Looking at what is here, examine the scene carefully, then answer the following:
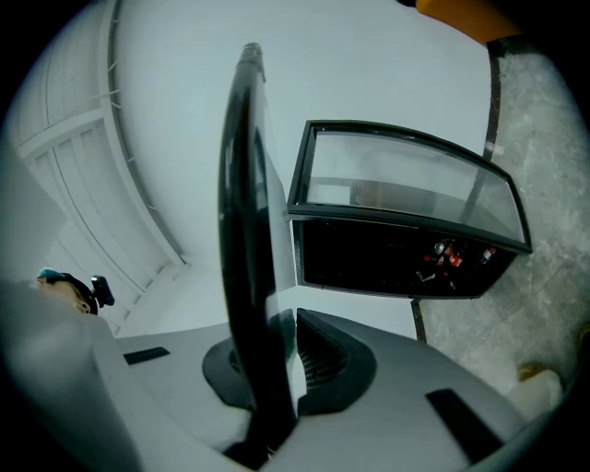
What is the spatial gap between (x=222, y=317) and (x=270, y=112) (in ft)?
4.979

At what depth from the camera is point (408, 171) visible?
489mm

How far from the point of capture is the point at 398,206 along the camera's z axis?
0.570 metres

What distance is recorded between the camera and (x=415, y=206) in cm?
54.5

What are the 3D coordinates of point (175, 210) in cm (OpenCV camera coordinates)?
(-114.5, -27.1, 107.4)

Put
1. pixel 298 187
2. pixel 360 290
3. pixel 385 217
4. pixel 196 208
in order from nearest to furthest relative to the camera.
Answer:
pixel 385 217
pixel 298 187
pixel 360 290
pixel 196 208

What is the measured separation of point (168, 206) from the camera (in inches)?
41.75

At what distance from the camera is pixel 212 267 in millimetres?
1466

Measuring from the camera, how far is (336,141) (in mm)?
429

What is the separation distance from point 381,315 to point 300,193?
122.0 centimetres

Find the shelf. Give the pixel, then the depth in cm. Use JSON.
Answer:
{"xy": [396, 221], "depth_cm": 26.7}

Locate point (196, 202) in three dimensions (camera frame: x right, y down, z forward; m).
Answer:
(-0.781, -0.290, 0.948)

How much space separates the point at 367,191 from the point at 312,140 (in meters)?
0.357

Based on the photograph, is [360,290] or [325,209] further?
[360,290]

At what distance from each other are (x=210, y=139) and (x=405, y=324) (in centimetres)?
190.6

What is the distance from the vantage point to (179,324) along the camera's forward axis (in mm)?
984

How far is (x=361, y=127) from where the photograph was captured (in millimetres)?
371

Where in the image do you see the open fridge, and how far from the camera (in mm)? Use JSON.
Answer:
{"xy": [397, 263], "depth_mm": 603}

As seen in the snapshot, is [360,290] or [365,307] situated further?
[365,307]
